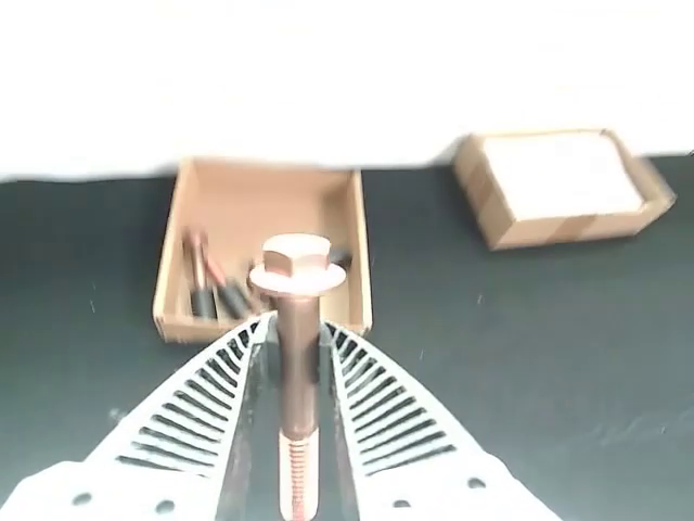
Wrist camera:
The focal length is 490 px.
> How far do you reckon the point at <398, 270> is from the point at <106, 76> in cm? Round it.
34 centimetres
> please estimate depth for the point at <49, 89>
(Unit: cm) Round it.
46 centimetres
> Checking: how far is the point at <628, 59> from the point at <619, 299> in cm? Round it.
26 centimetres
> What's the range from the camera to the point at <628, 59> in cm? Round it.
52 centimetres
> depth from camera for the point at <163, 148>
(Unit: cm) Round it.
53 centimetres
